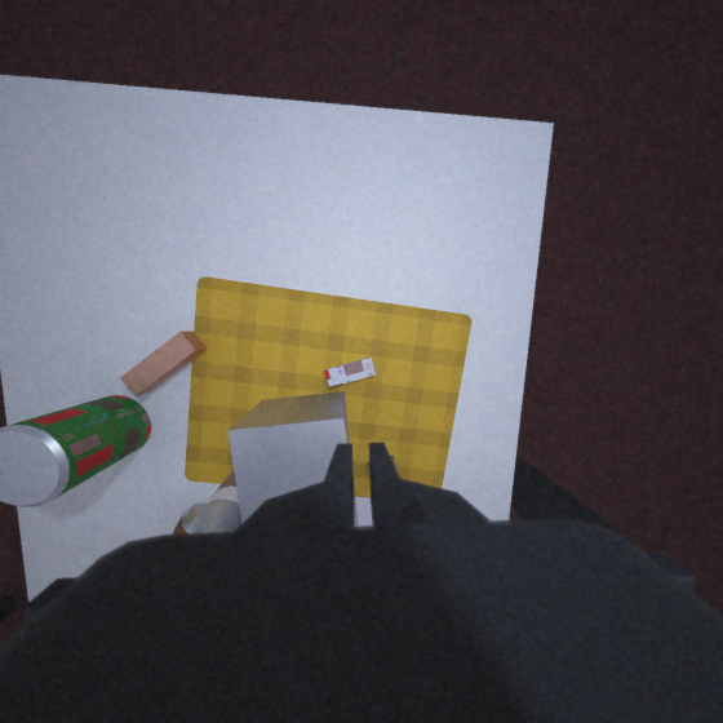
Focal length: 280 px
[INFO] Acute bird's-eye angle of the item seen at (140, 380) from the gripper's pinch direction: 35°
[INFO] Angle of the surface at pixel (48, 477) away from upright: 90°
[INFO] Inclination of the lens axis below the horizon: 82°
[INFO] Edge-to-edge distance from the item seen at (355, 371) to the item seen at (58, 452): 221mm
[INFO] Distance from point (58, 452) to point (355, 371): 277mm
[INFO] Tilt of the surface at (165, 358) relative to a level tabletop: 0°
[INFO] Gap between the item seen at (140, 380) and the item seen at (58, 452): 20mm
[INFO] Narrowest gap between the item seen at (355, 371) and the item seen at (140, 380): 142mm
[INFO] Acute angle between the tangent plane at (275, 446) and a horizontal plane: 0°
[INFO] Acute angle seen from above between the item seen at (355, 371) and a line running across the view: 15°
